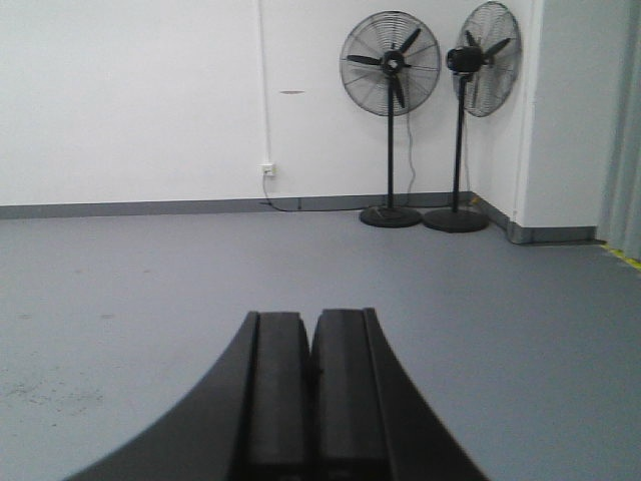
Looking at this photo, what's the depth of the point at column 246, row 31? 3.18 m
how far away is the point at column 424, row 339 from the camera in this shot 1.88 m
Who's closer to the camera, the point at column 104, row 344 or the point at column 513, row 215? the point at column 104, row 344
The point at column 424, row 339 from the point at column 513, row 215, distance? 1.26 m
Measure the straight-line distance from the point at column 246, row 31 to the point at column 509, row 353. 2.45 m
